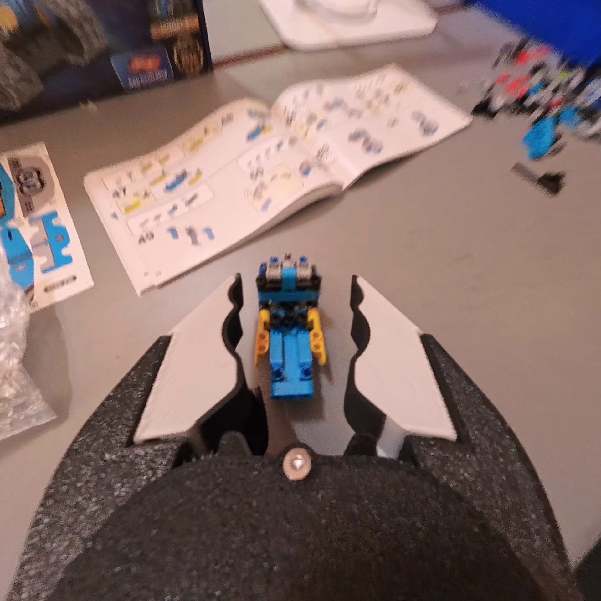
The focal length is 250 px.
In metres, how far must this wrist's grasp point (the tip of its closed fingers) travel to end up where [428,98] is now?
0.295

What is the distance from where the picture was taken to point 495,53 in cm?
34.0

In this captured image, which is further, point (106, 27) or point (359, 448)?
point (106, 27)

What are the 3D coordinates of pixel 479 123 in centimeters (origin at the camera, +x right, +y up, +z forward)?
(19.9, 19.7, 28.0)

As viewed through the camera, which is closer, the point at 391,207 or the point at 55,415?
the point at 55,415

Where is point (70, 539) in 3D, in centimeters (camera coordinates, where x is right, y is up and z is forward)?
(-4.1, -4.2, 4.5)

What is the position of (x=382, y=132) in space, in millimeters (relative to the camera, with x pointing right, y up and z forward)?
(81, 166, 250)

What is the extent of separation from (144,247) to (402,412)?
0.671 feet

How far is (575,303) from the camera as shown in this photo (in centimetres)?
19.6

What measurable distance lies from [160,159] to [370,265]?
0.681 ft

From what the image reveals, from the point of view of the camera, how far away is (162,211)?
0.674 ft

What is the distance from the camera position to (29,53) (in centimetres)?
21.0

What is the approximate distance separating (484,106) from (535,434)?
1.068 feet

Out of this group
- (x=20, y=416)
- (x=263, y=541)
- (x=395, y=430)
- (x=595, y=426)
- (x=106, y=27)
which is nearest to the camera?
(x=263, y=541)

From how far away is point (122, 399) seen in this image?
0.068 m

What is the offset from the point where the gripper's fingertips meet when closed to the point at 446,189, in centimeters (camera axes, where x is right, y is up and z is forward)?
(13.7, 9.0, 8.5)

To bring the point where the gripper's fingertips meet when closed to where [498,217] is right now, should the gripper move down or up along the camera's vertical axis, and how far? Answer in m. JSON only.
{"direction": "up", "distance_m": 0.060}

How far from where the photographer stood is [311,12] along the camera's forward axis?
35.1cm

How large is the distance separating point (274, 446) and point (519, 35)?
2.005 feet

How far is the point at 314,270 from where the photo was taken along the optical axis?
0.152 meters

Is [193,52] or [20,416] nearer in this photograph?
[20,416]

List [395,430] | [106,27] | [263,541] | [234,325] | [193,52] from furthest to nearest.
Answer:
[193,52], [106,27], [234,325], [395,430], [263,541]

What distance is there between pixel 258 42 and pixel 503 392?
0.459m

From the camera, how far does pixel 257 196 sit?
20.5 centimetres

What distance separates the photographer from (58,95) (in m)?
0.239

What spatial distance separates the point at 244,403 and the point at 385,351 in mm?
48

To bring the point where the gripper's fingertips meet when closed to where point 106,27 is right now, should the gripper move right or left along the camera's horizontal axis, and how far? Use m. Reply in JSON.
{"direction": "left", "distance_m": 0.168}
